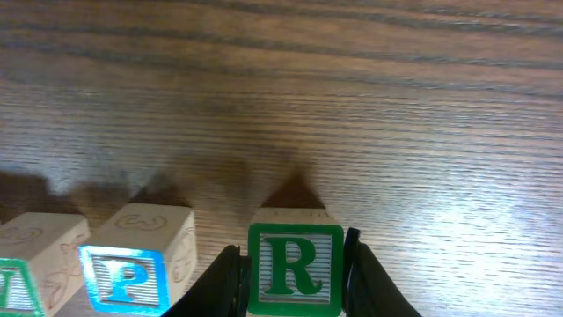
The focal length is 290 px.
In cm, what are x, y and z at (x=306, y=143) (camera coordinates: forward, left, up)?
(11.2, -1.1, 0.6)

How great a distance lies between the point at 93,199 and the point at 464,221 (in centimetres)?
16.0

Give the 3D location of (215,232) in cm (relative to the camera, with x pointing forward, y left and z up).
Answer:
(12.7, 2.8, -3.3)

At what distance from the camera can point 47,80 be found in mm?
110

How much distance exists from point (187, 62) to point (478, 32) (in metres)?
0.102

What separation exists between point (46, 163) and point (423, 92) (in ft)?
0.512

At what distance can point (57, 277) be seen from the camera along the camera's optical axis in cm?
11.2

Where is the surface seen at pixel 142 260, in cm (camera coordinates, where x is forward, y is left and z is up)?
(9.8, 4.7, -3.5)

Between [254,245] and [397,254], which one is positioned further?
[397,254]

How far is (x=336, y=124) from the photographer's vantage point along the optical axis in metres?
0.109

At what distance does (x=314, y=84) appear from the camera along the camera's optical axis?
104 mm

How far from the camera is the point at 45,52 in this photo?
0.107m

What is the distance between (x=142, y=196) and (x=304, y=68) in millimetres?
87

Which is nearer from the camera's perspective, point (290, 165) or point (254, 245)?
point (254, 245)

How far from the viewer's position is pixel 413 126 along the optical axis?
0.107m

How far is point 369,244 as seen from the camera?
12.4cm

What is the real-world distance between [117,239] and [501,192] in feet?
0.487

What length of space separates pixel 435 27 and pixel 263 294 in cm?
10.5

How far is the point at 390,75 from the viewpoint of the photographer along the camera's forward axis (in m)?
0.102

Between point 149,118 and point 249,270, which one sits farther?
point 149,118

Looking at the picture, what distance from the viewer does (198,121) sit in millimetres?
112
